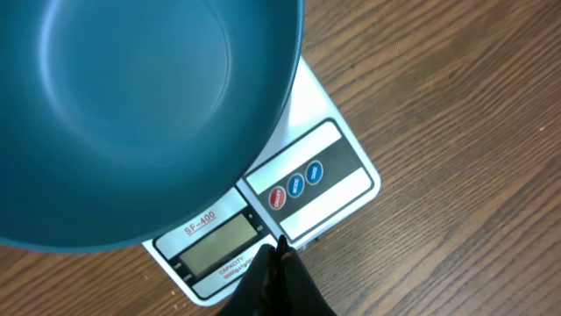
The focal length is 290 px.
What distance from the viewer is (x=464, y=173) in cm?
19.9

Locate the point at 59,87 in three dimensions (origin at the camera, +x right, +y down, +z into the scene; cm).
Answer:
(-12.1, -3.9, 15.4)

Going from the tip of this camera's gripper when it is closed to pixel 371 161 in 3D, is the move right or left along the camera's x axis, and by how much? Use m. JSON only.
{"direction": "right", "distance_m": 0.059}

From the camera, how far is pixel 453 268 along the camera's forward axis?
20.4 centimetres

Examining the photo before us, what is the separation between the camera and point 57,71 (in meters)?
0.15

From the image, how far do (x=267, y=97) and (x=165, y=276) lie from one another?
0.16 m

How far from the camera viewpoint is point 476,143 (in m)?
0.20

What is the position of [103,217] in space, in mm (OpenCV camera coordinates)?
(-76, 25, 120)

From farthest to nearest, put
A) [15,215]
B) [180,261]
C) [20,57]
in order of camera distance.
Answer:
[180,261]
[20,57]
[15,215]

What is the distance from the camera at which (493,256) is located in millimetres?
203

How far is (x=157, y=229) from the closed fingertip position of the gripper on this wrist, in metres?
0.04

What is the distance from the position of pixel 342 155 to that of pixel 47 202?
0.503 feet

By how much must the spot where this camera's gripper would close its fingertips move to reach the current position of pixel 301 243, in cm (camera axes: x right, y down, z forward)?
(1.4, 2.3, 9.5)

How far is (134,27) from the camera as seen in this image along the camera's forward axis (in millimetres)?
154

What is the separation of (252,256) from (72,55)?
0.16 m

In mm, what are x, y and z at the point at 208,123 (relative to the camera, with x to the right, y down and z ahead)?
(-40, -19, 154)

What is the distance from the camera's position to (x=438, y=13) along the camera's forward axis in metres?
0.19

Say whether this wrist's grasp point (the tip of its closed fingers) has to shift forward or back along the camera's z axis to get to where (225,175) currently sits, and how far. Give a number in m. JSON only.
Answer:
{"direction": "forward", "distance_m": 0.019}

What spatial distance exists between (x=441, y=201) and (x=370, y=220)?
0.05m

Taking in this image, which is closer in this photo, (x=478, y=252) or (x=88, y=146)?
(x=88, y=146)

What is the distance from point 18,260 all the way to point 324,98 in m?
0.25

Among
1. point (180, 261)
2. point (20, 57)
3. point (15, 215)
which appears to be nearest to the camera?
point (15, 215)

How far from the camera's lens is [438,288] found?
0.674 feet

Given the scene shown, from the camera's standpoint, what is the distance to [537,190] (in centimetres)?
19.9

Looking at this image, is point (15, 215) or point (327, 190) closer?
point (15, 215)

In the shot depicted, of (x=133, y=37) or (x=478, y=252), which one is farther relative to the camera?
(x=478, y=252)

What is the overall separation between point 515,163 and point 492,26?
0.10 m
